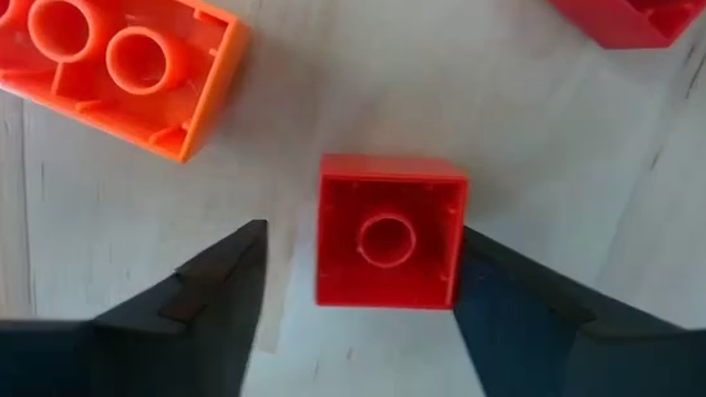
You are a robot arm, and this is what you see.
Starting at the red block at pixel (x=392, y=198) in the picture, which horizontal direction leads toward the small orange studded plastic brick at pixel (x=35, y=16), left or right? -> left
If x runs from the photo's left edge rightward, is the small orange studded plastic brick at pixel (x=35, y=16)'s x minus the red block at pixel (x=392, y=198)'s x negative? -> yes
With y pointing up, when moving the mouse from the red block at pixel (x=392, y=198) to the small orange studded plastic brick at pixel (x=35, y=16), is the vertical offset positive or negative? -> positive
